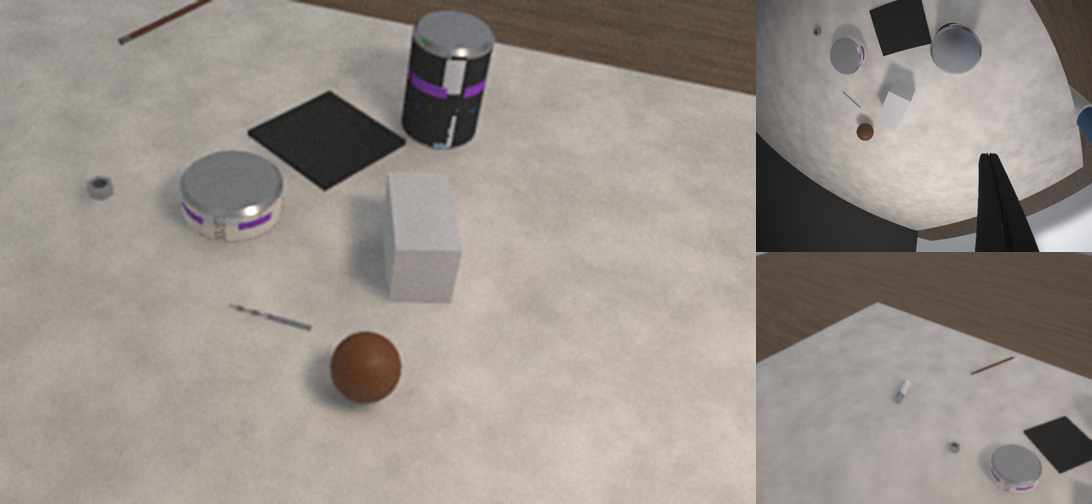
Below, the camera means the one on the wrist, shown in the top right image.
the ball at pixel [865, 131] z-depth: 41.8 cm
nearest to cam (the can at pixel [955, 49]|the nut at pixel [815, 31]): The can
depth reading for the tile at pixel [901, 25]: 27.9 cm
distance the ball at pixel [865, 131] to the tile at pixel [901, 25]: 27.5 cm
the spot at pixel [963, 5] depth: 24.4 cm
